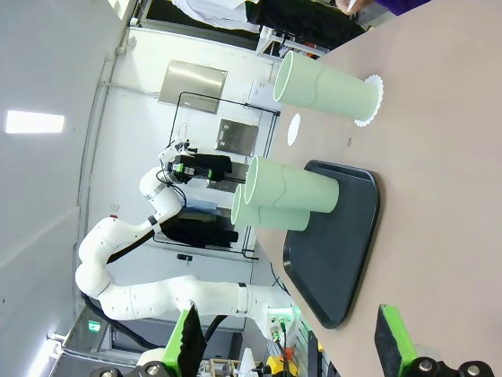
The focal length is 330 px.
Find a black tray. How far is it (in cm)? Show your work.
Location: (325, 256)
Edge pixels: (310, 307), (348, 167)
Apparent size = sqrt((348 - 310)**2 + (307 - 167)**2) = 145 px
Physical size ~ 26.4 cm
Distance = focal length * physical size / apparent size = 330 * 26.4 / 145 = 60.1 cm
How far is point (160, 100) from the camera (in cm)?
380.2
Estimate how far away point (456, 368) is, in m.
0.269
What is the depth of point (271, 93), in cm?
407.6
